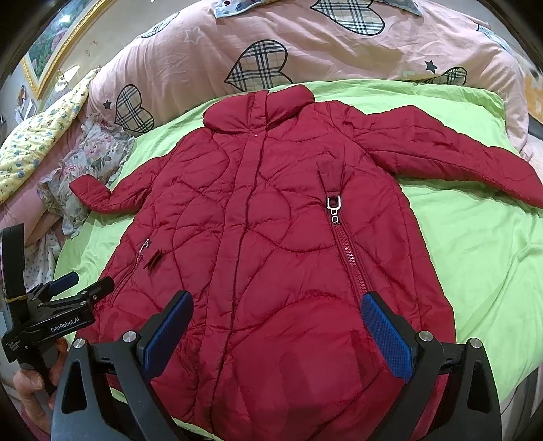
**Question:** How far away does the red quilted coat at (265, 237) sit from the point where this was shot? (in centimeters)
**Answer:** 24.3cm

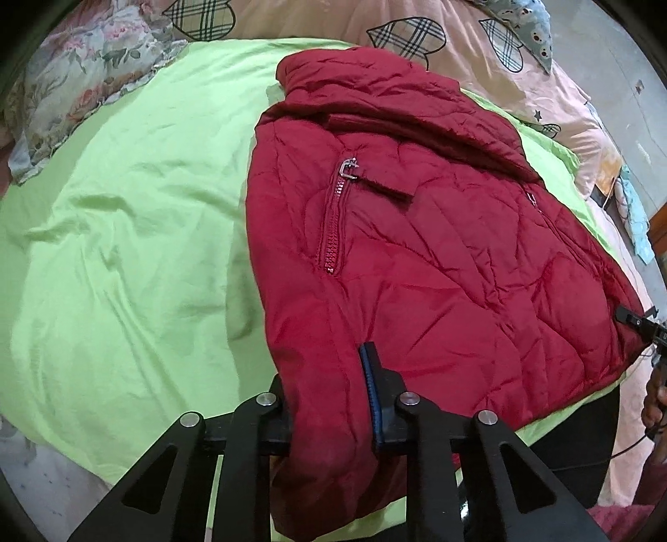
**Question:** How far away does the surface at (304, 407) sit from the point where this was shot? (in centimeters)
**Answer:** 7.9cm

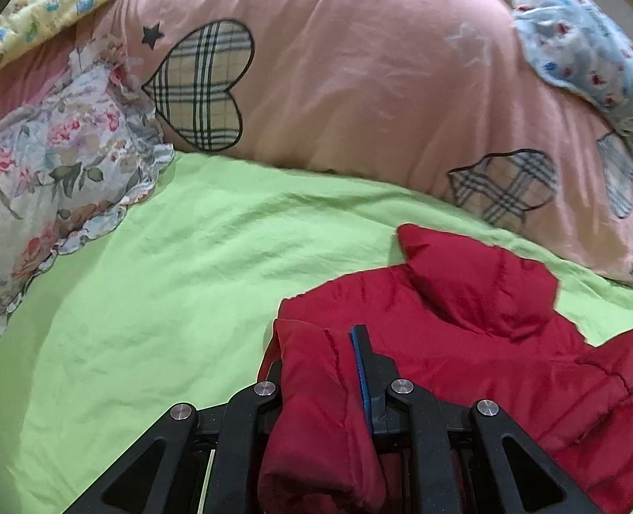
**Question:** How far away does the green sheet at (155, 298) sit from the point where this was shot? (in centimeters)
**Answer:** 24.6cm

